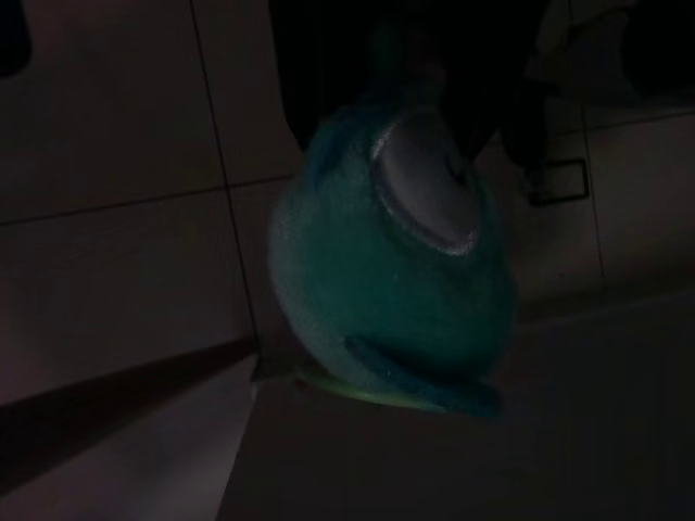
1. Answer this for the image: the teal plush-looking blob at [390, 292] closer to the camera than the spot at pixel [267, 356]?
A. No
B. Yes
B. Yes
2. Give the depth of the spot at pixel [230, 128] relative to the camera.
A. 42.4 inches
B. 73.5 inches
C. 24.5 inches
C. 24.5 inches
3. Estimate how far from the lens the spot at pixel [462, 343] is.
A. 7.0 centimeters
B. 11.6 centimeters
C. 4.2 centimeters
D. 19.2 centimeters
A. 7.0 centimeters
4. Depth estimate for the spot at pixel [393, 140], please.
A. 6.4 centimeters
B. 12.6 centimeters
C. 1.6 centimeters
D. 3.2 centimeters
A. 6.4 centimeters
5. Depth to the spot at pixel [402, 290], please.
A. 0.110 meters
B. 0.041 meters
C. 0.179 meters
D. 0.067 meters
D. 0.067 meters
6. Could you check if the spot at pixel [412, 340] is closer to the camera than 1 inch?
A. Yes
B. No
B. No
